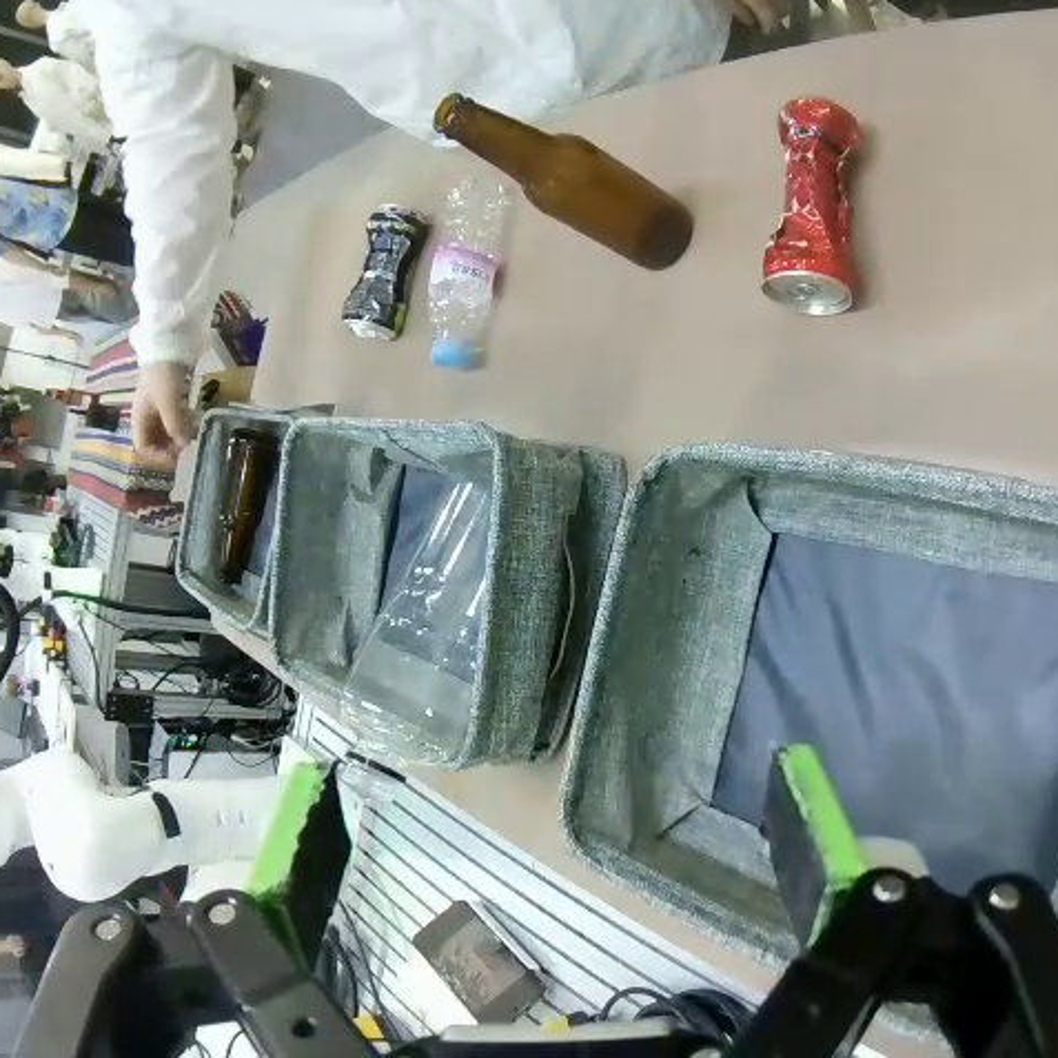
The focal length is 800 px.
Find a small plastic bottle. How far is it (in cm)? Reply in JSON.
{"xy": [473, 225], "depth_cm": 67.5}
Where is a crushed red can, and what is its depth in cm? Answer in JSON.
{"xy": [808, 271], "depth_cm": 39.6}
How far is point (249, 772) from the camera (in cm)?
249.1
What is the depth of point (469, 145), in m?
0.423
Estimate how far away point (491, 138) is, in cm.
41.9
